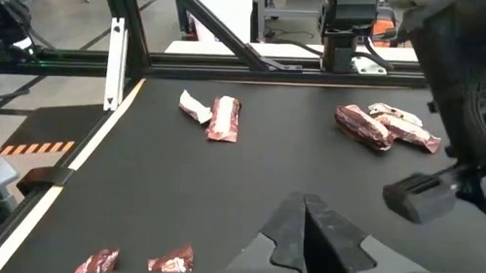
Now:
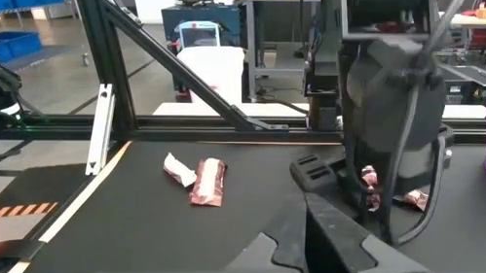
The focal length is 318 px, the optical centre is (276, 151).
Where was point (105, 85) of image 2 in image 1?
[117, 20]
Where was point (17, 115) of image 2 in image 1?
[29, 49]
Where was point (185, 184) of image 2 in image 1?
[201, 120]
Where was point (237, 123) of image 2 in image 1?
[251, 63]
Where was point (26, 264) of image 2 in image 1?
[60, 189]
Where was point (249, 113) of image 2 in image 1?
[263, 52]
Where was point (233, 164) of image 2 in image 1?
[247, 103]
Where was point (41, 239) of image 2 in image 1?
[70, 167]
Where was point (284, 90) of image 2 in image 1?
[294, 33]
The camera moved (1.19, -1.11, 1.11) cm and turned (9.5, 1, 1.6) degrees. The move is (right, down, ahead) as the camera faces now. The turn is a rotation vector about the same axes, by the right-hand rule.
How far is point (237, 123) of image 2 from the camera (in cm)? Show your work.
Match in image 1: (251, 63)
Lens distortion: small
With the camera's turn undone = (251, 63) rotated by (-9.5, -1, -1.6) degrees = (245, 118)
Shift in x = 245 - 237 = 8 px, too small to triangulate
Depth ~ 57.3 cm
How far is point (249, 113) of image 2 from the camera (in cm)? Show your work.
Match in image 1: (263, 52)
Lens distortion: small
With the camera's turn undone = (263, 52) rotated by (-9.5, -1, -1.6) degrees = (256, 108)
Shift in x = 256 - 249 = 7 px, too small to triangulate
Depth ~ 67.9 cm
